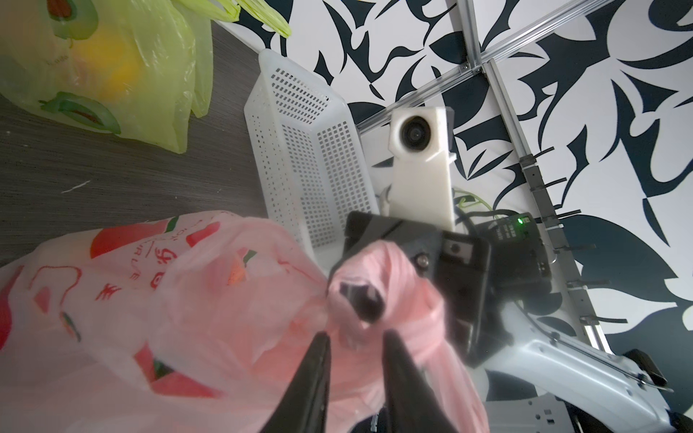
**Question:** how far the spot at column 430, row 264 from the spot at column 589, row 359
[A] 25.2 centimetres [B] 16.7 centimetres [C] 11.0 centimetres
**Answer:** A

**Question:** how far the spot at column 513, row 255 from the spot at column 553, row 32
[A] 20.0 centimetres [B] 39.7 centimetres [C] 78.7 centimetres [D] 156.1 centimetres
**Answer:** C

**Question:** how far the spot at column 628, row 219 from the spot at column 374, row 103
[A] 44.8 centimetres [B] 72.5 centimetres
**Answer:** B

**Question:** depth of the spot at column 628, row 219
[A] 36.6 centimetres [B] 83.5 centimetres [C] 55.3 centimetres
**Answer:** C

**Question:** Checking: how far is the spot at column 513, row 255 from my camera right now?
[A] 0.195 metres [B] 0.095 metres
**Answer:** A

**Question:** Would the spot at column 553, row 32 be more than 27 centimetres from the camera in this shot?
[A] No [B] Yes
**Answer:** B

